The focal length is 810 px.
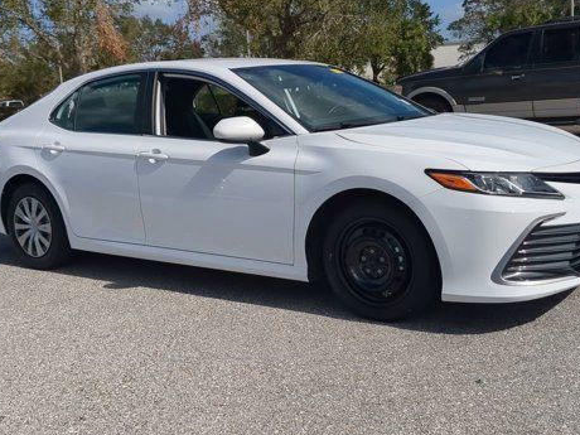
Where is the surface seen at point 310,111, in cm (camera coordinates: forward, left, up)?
(516, -13, 68)

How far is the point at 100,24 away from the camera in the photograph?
77.8 ft

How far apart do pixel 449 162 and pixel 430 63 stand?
61.1 meters

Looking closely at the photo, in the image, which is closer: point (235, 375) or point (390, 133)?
point (235, 375)

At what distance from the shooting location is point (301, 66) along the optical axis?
19.3ft

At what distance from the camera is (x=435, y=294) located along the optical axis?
4.46m

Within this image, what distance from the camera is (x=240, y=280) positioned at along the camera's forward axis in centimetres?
579

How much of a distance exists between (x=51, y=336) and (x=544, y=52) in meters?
9.79

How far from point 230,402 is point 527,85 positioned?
9947 mm

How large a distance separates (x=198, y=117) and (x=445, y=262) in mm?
2193

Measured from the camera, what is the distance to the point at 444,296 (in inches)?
171

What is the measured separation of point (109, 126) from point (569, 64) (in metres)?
8.45

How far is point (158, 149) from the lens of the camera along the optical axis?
5.45 metres

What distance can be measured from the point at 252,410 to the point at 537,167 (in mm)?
1992

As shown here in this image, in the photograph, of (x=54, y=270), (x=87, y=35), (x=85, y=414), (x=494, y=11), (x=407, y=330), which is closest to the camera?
(x=85, y=414)

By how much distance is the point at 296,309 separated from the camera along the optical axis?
5.02 m

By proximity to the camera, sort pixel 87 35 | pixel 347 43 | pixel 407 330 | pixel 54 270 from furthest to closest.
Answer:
pixel 87 35 > pixel 347 43 > pixel 54 270 > pixel 407 330

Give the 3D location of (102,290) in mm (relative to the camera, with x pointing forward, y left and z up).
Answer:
(5707, 1314, -512)

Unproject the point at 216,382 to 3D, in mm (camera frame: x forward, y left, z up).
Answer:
(3960, 359, -804)

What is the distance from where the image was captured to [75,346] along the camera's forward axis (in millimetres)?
4596

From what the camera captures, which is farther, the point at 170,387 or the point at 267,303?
the point at 267,303

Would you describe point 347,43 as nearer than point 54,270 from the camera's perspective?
No

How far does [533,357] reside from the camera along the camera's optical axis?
4.00 meters
